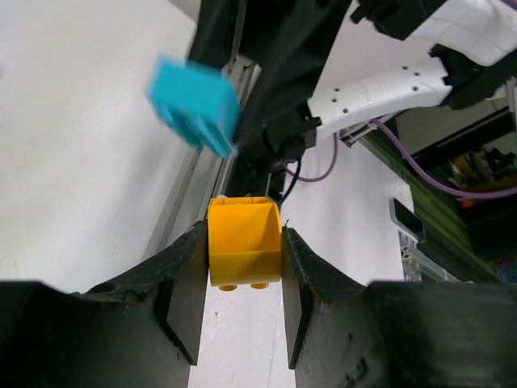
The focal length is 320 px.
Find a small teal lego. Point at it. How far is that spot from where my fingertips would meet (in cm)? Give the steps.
Where the fingertips would meet: pixel (245, 232), depth: about 14.9 cm
Small teal lego: pixel (191, 96), depth: about 12.9 cm
Forward = object depth - fingertip depth = 12.9 - 14.9 = -2.0 cm
Right of the fingertips: about -2.1 cm
Down from the fingertips: about -5.8 cm
Distance = sqrt(forward^2 + right^2 + down^2) = sqrt((-2.0)^2 + (-2.1)^2 + (-5.8)^2) = 6.5 cm
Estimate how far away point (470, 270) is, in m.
3.503
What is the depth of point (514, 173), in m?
3.985
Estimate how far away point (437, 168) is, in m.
4.180
